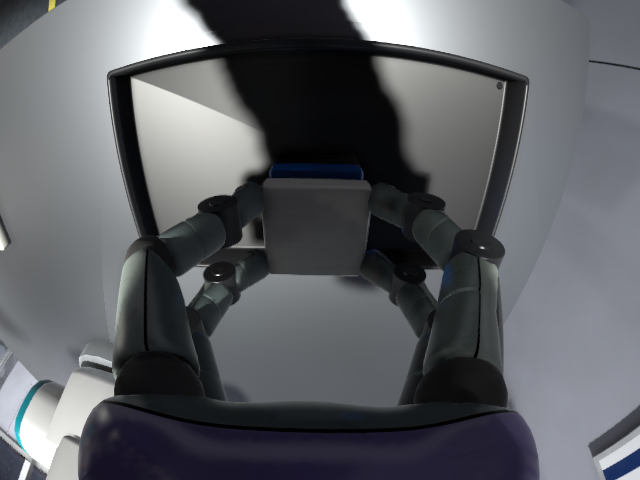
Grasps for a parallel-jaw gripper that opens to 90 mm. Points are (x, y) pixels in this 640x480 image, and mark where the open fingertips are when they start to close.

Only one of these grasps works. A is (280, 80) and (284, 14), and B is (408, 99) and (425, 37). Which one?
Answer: A

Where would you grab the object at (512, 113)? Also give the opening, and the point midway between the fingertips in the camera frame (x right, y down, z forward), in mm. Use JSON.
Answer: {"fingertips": [[317, 25], [317, 67]], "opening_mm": 26, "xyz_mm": [-1, -110, 132]}

